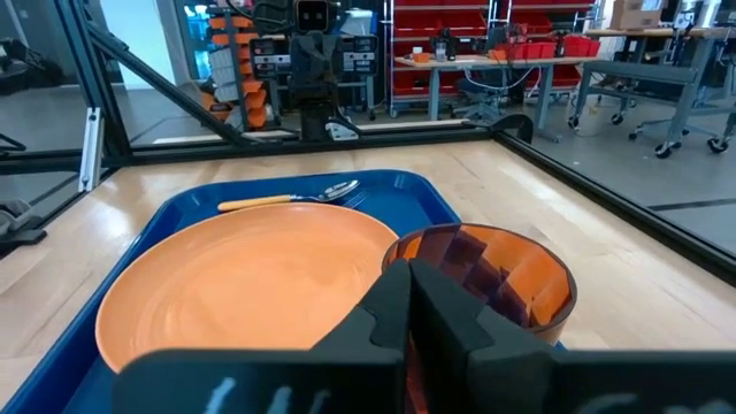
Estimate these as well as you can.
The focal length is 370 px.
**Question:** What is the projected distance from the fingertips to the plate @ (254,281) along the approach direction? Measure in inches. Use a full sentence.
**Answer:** Only counting the approach direction, the plate @ (254,281) is forward of the fingertip plane by 8.1 in.

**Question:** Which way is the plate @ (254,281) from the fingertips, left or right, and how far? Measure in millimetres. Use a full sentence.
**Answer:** The left/right displacement of the plate @ (254,281) relative to the tool tip is 119 mm left.

